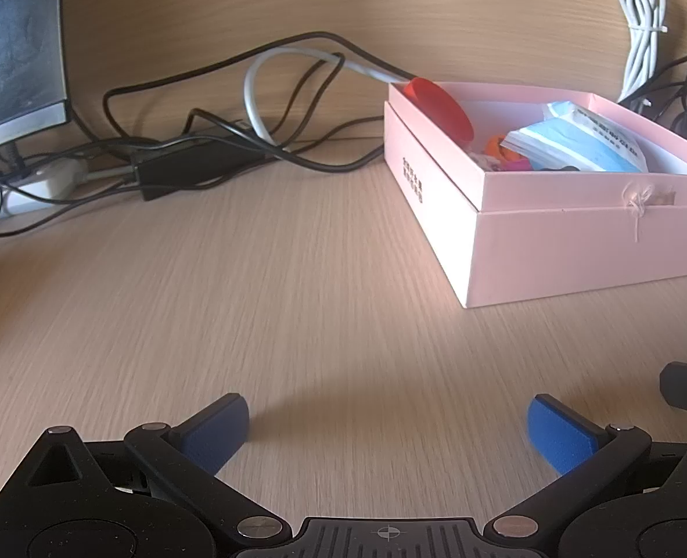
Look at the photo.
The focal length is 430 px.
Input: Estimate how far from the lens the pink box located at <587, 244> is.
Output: 18.2 centimetres
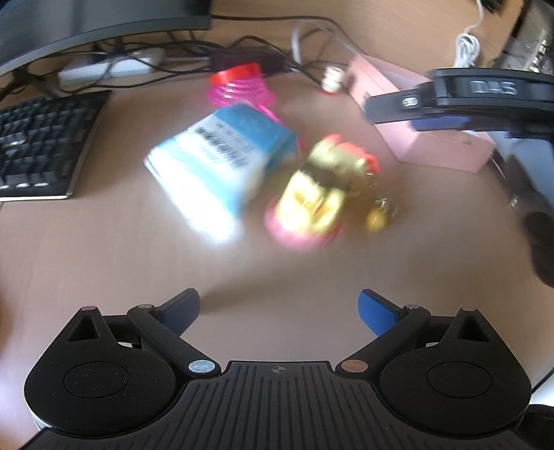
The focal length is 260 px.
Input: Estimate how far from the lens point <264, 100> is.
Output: 28.6 centimetres
